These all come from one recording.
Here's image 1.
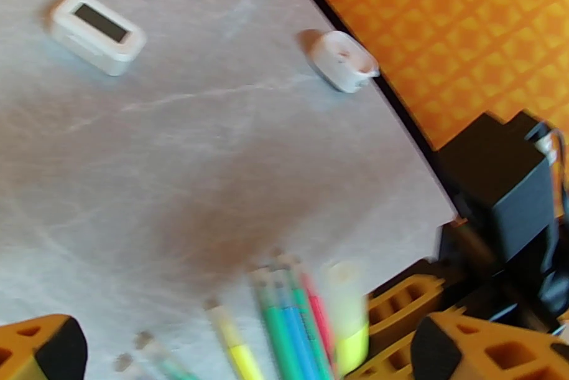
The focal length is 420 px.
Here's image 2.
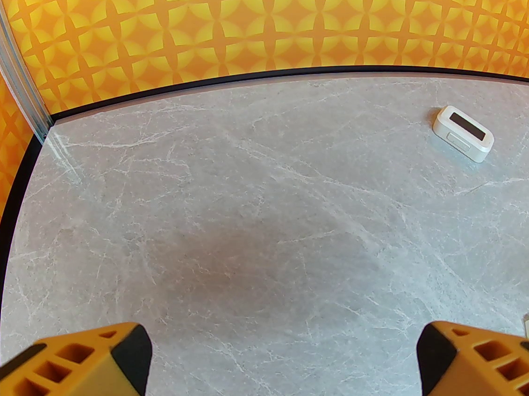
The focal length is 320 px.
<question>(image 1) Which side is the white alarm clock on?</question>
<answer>left</answer>
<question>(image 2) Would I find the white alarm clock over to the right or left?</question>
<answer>right</answer>
